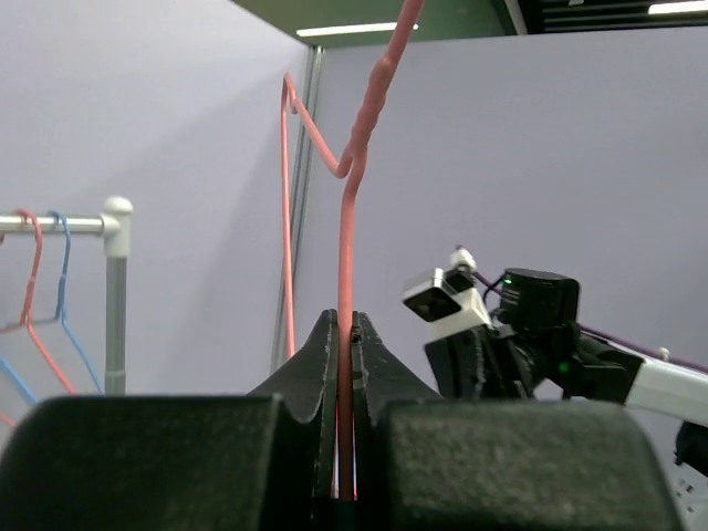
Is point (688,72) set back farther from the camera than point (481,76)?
No.
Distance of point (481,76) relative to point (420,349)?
0.576 m.
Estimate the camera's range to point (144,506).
0.029 m.
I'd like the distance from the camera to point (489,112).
0.842 m.
